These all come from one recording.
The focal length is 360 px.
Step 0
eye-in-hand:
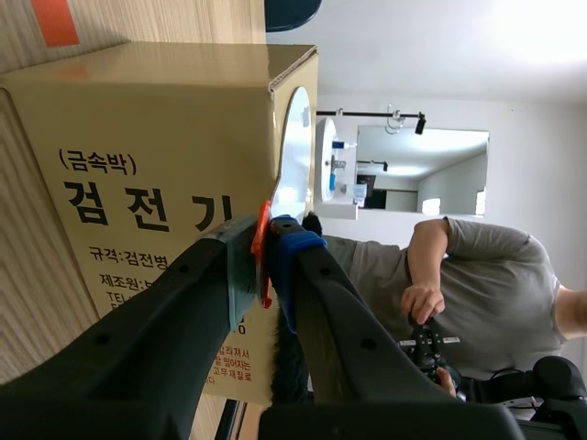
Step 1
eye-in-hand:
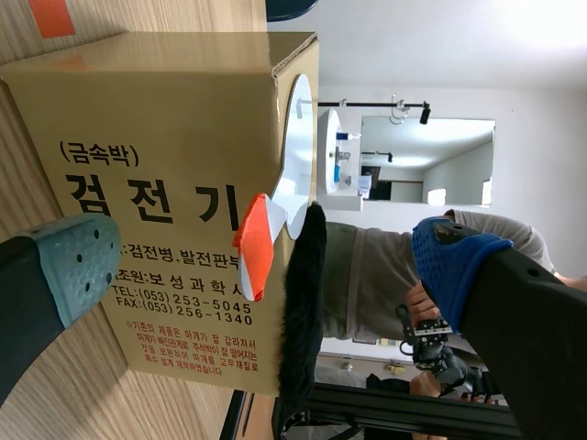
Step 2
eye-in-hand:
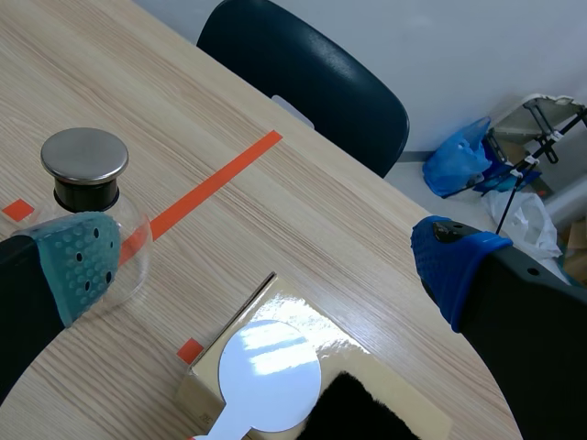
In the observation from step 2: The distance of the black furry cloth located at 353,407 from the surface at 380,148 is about 0.44 m.
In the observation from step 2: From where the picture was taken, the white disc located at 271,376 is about 0.23 m away.
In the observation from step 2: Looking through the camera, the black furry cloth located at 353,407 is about 0.24 m away.
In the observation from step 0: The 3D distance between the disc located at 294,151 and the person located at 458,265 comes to 0.87 m.
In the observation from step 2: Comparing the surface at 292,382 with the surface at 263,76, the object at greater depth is the surface at 263,76.
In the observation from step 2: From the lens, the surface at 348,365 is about 0.26 m away.
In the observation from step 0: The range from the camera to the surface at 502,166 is 2.28 m.
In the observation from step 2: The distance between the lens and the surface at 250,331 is 0.25 m.
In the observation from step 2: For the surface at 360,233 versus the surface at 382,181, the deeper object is the surface at 382,181.
